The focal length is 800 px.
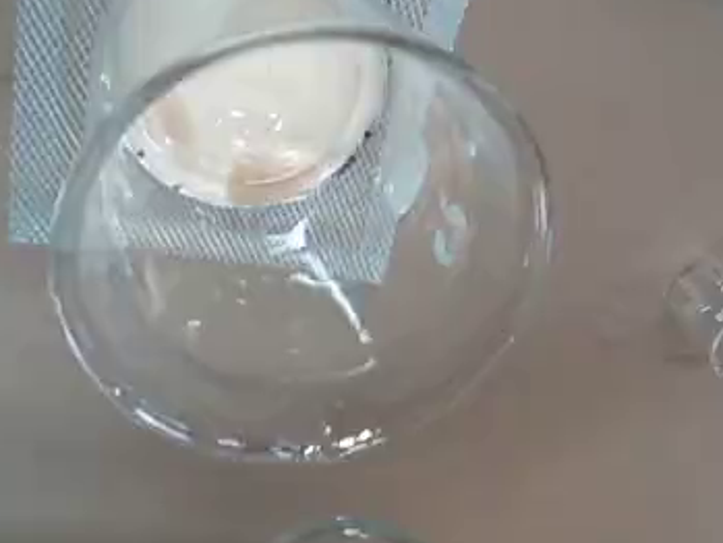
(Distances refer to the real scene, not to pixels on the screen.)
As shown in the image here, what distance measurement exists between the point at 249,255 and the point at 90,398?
0.22 m

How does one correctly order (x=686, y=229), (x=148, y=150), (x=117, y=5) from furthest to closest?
1. (x=686, y=229)
2. (x=148, y=150)
3. (x=117, y=5)

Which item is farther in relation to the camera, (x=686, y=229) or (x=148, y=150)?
(x=686, y=229)

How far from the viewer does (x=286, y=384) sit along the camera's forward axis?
0.18m

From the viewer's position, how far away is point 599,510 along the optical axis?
61.7cm

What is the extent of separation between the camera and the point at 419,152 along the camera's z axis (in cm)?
27.1

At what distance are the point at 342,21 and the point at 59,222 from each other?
12.6 centimetres

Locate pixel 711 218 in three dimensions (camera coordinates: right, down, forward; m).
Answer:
(0.215, -0.032, 0.485)

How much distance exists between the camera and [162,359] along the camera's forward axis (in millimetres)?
161

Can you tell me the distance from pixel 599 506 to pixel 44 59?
0.53 meters

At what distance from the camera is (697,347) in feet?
1.78

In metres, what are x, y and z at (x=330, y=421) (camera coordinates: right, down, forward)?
(-0.007, 0.034, 0.179)

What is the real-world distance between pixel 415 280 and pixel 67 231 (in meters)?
0.17

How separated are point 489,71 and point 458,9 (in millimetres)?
160

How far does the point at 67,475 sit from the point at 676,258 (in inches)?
15.62

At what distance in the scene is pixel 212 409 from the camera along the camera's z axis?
0.17m

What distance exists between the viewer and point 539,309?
1.620ft

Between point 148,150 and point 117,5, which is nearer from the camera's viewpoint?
point 117,5

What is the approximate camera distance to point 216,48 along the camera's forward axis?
0.719 ft

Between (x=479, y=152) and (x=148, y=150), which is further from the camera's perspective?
(x=148, y=150)

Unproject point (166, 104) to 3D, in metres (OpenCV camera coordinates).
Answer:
(-0.057, -0.049, 0.243)

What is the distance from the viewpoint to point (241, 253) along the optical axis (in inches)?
11.02

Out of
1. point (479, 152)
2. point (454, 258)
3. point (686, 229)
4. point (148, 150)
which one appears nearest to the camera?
point (479, 152)
